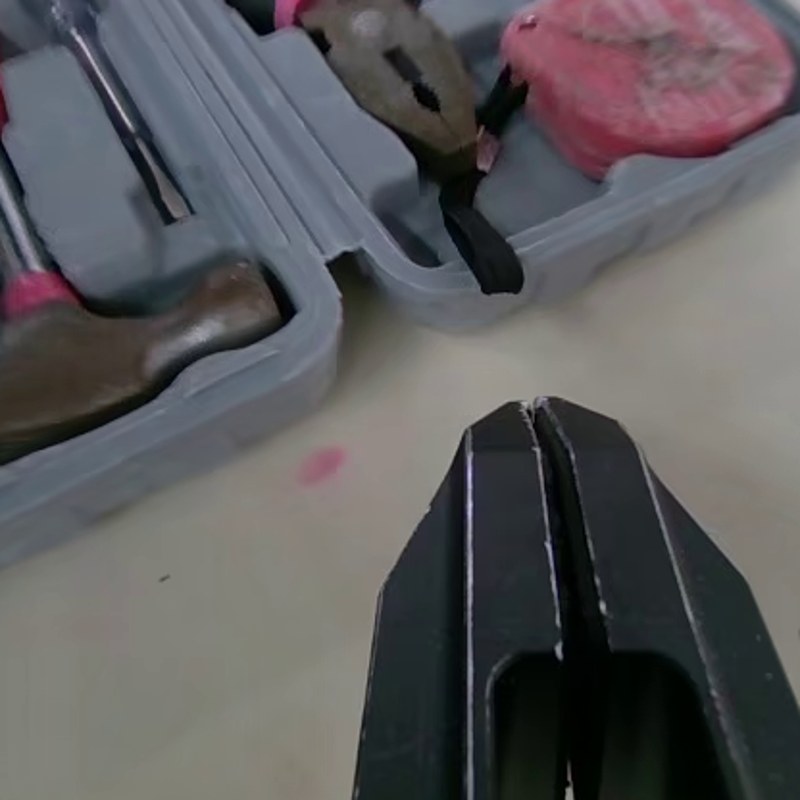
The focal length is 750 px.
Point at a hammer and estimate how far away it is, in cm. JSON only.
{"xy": [68, 370], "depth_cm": 12.5}
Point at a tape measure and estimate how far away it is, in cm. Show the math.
Pixel: (641, 58)
Opposite edges: (535, 120), (759, 13)
Apparent span = sqrt((759 - 535)^2 + (120 - 13)^2) = 248 px
True span ≈ 5.8 cm
Depth = focal length * true span / apparent span = 750 * 5.8 / 248 = 17.5 cm
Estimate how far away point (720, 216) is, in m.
0.17
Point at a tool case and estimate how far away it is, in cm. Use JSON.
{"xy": [295, 179], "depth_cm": 14.6}
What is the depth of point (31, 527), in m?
0.12
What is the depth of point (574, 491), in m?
0.07
